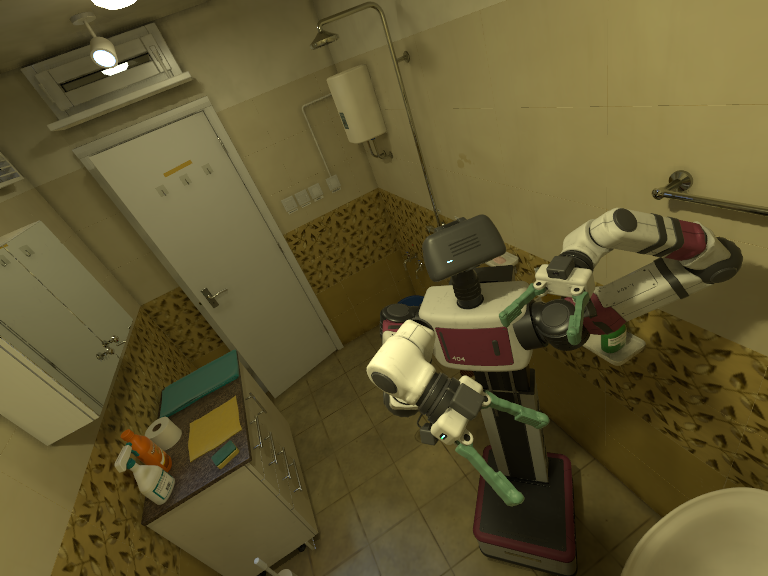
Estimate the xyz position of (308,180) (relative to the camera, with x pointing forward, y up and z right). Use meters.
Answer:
(2.490, 0.734, -0.515)

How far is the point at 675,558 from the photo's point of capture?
0.884m

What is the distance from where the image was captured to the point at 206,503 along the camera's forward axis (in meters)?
1.491

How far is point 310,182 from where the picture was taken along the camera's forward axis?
2501mm

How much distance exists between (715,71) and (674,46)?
0.091 meters

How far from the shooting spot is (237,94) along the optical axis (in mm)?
2132

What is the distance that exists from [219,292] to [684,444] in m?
2.408

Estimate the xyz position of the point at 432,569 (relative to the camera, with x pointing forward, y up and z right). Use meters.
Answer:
(1.668, -1.287, 0.222)

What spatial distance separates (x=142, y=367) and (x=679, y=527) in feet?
7.651

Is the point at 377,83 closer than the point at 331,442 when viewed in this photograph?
Yes

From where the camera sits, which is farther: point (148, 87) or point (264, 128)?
point (264, 128)

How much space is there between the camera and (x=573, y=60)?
35.28 inches

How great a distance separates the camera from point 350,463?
2.234 metres

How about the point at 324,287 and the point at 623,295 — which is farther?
the point at 324,287

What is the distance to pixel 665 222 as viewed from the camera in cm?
61.6

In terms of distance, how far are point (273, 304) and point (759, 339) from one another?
248.4cm

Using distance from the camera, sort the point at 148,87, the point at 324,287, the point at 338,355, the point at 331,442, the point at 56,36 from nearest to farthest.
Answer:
the point at 56,36 → the point at 148,87 → the point at 331,442 → the point at 324,287 → the point at 338,355

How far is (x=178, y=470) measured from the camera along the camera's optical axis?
1542mm

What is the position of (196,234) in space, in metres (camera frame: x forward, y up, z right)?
(2.241, 0.329, -1.152)

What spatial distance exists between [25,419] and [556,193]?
1.810 meters

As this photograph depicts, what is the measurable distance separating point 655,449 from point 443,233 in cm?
128.5

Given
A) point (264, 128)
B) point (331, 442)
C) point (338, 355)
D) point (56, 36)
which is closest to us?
point (56, 36)

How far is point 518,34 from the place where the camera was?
3.273 feet
